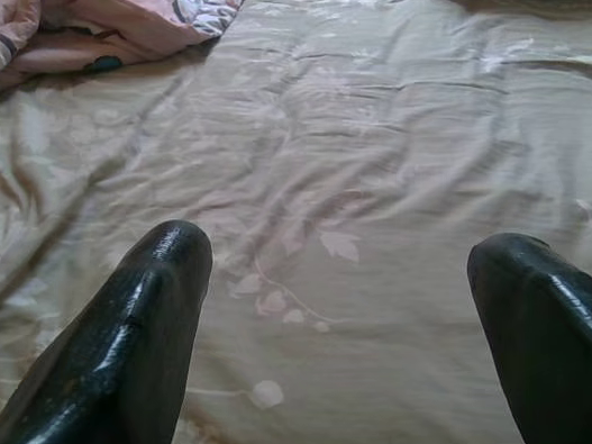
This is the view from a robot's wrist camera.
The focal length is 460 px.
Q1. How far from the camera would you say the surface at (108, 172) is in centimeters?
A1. 48.0cm

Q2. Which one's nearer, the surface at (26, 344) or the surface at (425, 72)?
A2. the surface at (26, 344)

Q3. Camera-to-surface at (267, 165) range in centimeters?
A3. 49.1cm

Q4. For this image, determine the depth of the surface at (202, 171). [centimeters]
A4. 48.3cm

